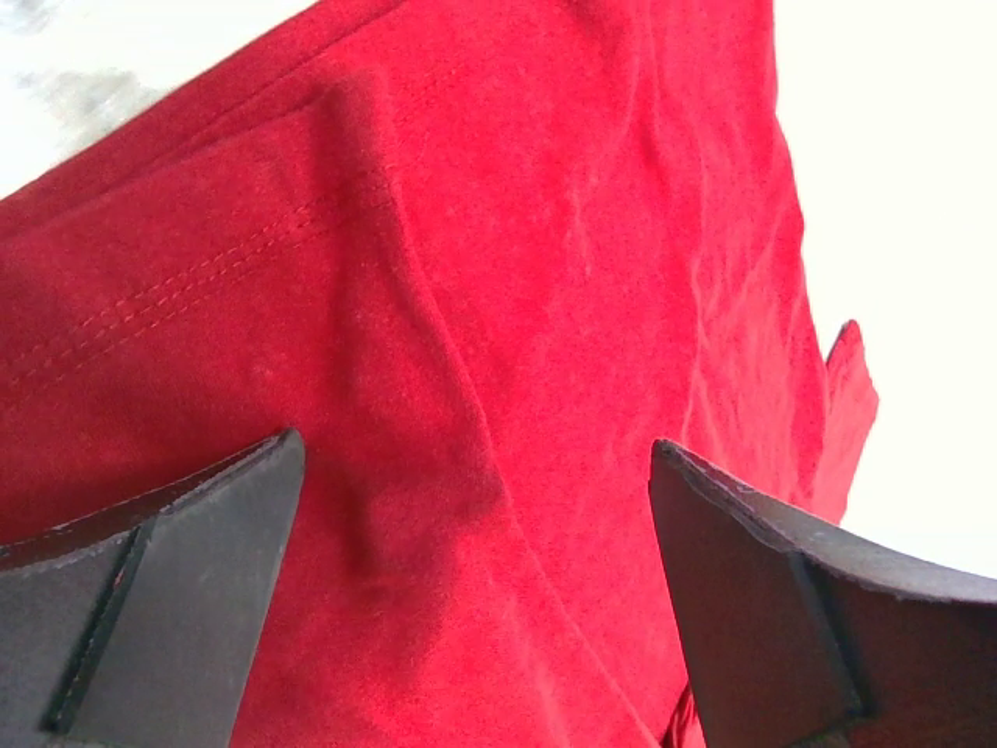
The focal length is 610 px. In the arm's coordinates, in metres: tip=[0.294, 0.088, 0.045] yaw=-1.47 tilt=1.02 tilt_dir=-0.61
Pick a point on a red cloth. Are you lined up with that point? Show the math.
Red cloth: at (472, 242)
Going straight down, the gripper lands at: (412, 432)
Offset right in the picture ≈ 0.026 m
Offset up in the picture ≈ 0.052 m
Picture right, in the arm's axes = (cos(yaw), sin(yaw)) = (cos(-1.47), sin(-1.47)) = (0.101, -0.995)
Picture up, in the arm's axes = (-sin(yaw), cos(yaw)) = (0.995, 0.101)
Move = offset right × picture right + offset up × picture up = 0.026 × (0.101, -0.995) + 0.052 × (0.995, 0.101) = (0.054, -0.021) m
New position = tip + move = (0.294, 0.088) + (0.054, -0.021) = (0.348, 0.067) m
Distance to move = √(0.054² + (-0.021)²) = 0.058 m
Lined up (within 0.02 m)? 0.058 ≥ 0.02, so no
